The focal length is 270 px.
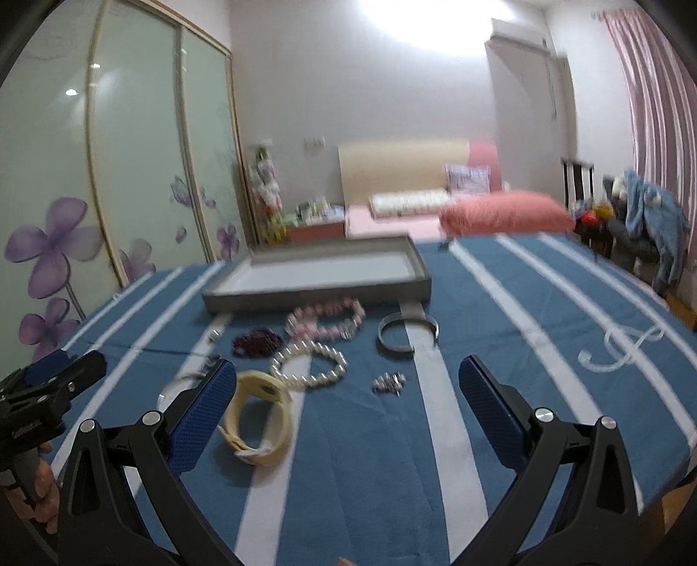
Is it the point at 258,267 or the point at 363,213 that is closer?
the point at 258,267

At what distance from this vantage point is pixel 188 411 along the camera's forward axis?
0.068m

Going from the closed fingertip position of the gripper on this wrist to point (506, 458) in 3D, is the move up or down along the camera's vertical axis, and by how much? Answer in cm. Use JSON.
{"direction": "down", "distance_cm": 1.9}

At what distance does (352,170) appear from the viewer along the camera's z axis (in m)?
2.187

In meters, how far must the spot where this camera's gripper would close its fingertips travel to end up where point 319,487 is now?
0.106

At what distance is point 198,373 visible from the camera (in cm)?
25.4

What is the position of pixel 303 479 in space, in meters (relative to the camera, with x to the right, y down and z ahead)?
(-0.031, 0.138, 0.150)

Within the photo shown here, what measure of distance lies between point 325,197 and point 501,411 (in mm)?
2432

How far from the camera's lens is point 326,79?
187.8 centimetres

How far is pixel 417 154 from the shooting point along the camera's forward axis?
2108mm

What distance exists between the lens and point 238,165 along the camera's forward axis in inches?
83.64

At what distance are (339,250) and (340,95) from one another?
2.129 meters

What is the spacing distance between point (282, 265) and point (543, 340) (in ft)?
1.501

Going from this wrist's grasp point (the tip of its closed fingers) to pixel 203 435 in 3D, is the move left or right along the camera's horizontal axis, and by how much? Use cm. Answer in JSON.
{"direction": "left", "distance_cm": 5.1}

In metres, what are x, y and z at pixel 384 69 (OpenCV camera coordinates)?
(0.319, -1.900, 1.825)

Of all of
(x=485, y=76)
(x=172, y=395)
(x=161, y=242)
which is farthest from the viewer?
(x=485, y=76)

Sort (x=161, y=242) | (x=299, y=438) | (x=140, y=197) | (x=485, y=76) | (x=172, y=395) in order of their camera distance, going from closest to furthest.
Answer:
1. (x=299, y=438)
2. (x=172, y=395)
3. (x=140, y=197)
4. (x=161, y=242)
5. (x=485, y=76)

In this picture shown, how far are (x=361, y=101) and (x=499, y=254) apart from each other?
2.167 metres

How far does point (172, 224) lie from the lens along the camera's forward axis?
127.4 centimetres

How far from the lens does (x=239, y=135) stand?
2.086 metres

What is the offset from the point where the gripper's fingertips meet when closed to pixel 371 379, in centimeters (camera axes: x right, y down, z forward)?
(2.0, 5.2, 10.6)

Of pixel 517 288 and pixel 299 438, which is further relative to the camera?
pixel 517 288

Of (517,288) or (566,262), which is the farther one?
(566,262)

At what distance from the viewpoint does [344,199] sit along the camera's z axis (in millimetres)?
2288

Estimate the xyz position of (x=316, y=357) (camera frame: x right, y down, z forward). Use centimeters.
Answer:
(-3.3, 7.8, 27.1)

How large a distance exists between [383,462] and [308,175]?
240.3 centimetres

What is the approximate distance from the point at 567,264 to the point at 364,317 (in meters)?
0.405
